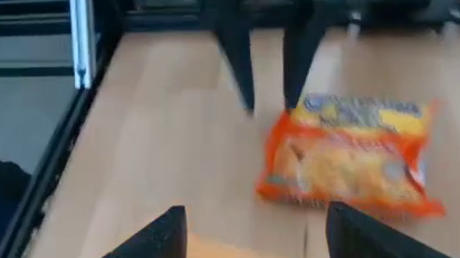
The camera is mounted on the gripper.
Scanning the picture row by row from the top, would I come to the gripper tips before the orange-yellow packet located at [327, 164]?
No.
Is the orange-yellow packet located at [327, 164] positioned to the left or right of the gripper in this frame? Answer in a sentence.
I'd say right.
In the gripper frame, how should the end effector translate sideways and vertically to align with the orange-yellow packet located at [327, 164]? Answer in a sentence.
The gripper should go 3.1 in to the right and 2.0 in down.
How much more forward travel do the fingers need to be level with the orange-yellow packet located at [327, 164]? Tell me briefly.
Around 7.4 in to go.
